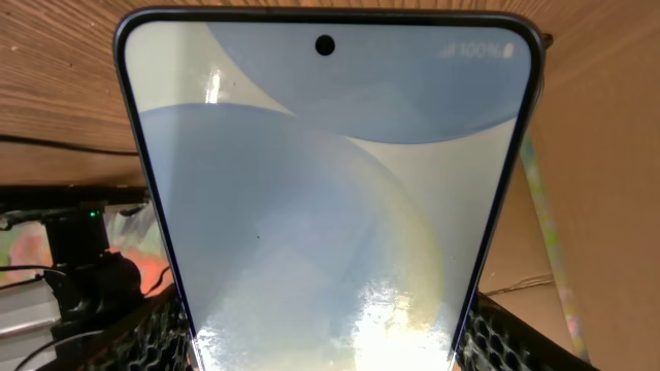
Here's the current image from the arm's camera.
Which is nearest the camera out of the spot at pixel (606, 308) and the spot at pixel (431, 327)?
The spot at pixel (431, 327), it seems.
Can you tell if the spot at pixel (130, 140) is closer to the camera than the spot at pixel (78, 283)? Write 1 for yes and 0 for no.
1
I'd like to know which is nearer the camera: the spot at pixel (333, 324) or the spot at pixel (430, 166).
The spot at pixel (430, 166) is closer.
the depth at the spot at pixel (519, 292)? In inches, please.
34.7 inches or so.
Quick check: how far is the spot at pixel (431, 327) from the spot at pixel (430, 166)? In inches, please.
My estimate is 1.8 inches.
